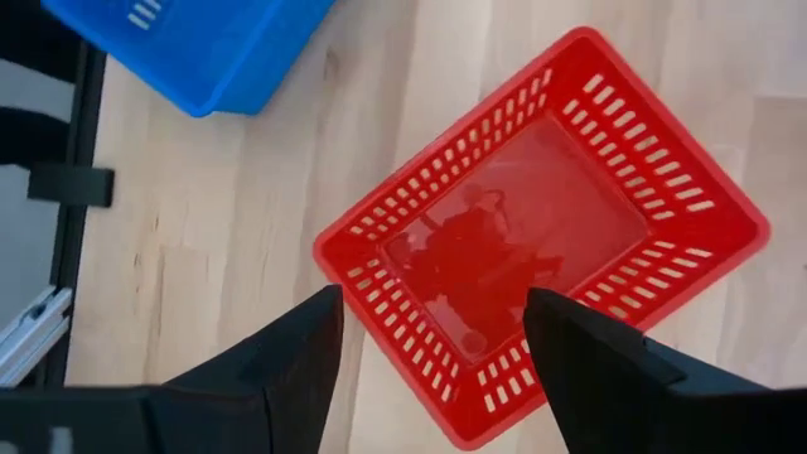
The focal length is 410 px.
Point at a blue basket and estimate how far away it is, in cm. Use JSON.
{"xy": [211, 49], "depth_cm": 25.2}
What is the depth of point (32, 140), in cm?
26.5
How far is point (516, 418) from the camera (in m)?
0.171
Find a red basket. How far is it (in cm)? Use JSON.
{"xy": [568, 196], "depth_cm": 22.3}
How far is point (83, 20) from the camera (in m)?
0.205
